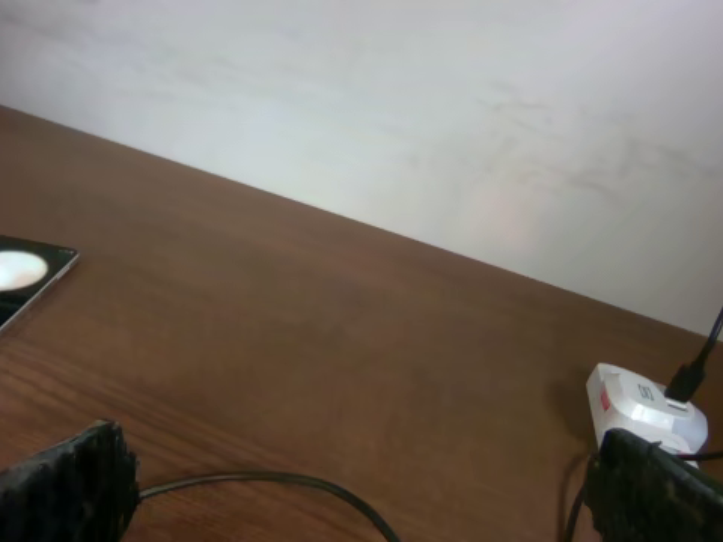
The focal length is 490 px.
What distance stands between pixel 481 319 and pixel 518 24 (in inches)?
12.19

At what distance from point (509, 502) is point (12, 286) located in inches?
15.16

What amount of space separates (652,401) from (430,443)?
0.159 metres

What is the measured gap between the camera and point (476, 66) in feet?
1.741

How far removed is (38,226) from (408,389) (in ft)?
1.222

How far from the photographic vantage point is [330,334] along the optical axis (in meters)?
0.418

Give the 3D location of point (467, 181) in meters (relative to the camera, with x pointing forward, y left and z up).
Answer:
(0.586, -0.128, 0.108)

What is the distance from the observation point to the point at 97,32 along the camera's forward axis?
0.626m

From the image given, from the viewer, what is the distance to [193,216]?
549 millimetres

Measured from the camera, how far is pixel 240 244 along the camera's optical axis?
519mm

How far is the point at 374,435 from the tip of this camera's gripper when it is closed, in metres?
0.248

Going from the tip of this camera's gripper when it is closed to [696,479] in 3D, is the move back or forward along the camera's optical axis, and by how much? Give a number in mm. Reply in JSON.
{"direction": "back", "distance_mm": 26}

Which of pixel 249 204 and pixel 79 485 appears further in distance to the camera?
pixel 249 204

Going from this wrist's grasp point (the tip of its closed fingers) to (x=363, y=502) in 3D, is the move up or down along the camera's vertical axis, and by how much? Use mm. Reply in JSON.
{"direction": "down", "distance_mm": 100}

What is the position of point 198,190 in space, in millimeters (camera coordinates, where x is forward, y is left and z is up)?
(612, 204, 101)

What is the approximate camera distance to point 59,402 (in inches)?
11.66

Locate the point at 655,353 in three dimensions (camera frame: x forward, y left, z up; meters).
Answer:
(0.523, -0.319, -0.089)

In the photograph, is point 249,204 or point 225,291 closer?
point 225,291

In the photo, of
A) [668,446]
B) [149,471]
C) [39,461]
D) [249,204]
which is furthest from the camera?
[249,204]

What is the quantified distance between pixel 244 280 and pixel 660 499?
0.416 metres

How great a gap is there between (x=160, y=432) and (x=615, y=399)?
0.993ft

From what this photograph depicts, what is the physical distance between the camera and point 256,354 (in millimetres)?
375

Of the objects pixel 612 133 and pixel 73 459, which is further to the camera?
pixel 612 133

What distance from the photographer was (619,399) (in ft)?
1.111

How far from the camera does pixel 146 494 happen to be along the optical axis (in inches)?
10.16

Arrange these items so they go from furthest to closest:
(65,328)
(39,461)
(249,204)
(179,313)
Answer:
(249,204) > (179,313) > (65,328) > (39,461)

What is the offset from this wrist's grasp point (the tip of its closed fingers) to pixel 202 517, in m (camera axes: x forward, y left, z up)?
(0.161, 0.084, -0.094)
